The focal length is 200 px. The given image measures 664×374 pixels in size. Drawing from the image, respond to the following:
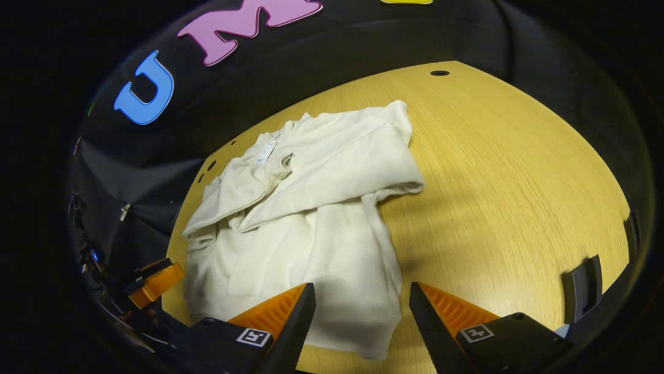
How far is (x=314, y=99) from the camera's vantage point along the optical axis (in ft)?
1.92

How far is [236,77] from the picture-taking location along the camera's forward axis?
487 mm

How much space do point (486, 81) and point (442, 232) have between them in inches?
18.38

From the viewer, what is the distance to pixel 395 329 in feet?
0.43

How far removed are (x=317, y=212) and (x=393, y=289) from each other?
145 millimetres

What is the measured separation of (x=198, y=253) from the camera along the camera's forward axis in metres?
0.36

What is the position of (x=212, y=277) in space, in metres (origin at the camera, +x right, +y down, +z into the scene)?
(-0.229, 0.179, 0.279)

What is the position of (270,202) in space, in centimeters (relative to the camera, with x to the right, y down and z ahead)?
(-9.0, 2.5, 27.9)

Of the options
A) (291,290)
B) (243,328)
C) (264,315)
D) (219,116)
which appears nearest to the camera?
(243,328)

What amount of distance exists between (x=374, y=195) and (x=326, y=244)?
0.266 feet

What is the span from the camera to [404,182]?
0.19 m

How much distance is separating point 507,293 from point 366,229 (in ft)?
0.56

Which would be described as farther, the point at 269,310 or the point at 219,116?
the point at 219,116

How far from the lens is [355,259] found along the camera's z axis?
187 mm

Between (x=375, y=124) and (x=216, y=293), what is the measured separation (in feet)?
1.40

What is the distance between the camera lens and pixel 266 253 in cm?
25.0

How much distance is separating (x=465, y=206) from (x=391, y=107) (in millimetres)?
234

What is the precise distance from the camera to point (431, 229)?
0.18 meters

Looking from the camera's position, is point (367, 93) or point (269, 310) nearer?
point (269, 310)

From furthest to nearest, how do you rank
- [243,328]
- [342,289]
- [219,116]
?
[219,116] > [342,289] > [243,328]

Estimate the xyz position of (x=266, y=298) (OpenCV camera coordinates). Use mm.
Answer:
(-88, 154, 200)

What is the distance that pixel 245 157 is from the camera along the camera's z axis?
49.4cm

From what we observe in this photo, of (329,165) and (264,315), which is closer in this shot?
(264,315)
